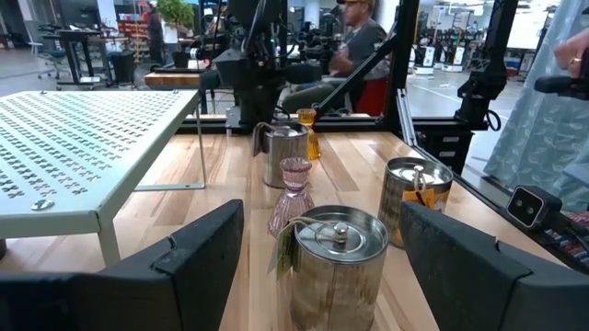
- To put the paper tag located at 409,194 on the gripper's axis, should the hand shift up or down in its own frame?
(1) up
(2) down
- (2) down
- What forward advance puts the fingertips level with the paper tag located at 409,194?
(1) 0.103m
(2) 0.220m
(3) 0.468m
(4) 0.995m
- (2) 0.220m
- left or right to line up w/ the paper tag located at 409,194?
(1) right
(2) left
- (1) right
